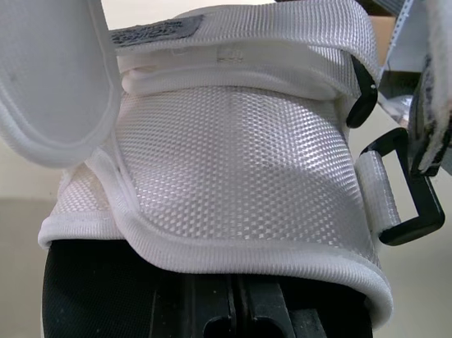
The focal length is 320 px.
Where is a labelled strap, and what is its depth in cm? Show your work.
Pixel: (378, 196)
Edges: (364, 153), (386, 229)
Apparent size = sqrt((386 - 364)^2 + (229 - 153)^2) = 79 px
Physical size ≈ 2.3 cm
Distance = focal length * physical size / apparent size = 320 * 2.3 / 79 = 9.3 cm
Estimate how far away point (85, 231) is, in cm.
8.1
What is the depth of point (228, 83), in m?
0.093
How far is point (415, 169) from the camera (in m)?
0.088
